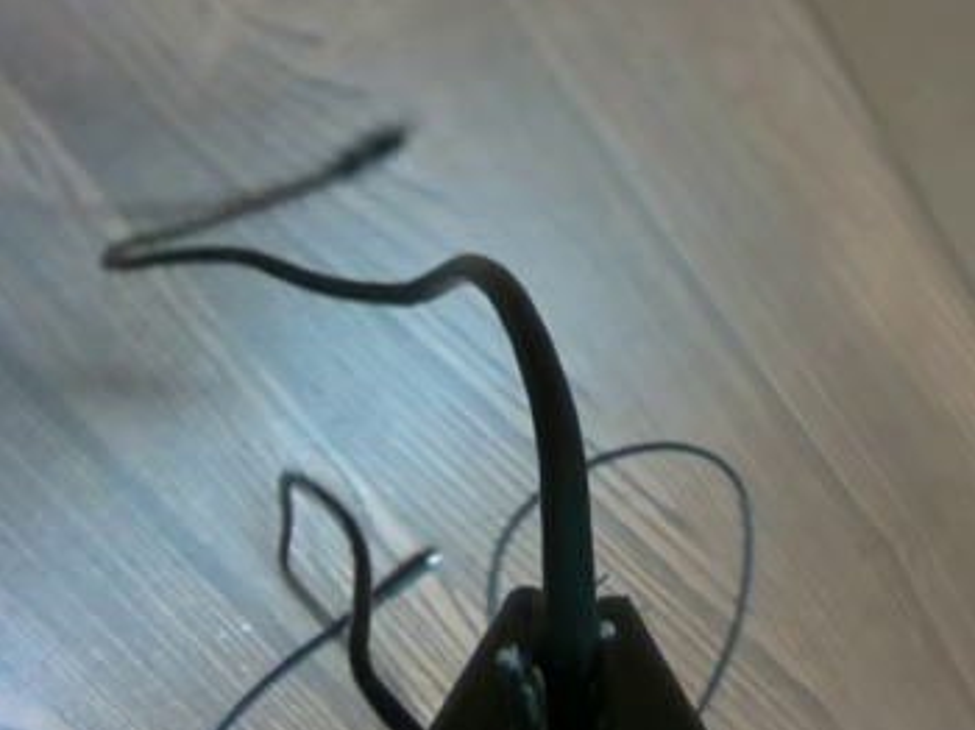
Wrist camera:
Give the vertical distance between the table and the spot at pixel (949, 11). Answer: around 8.3 cm
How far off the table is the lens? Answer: around 44.6 cm
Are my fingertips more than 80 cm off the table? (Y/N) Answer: N
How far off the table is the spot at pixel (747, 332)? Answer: around 0.0 cm
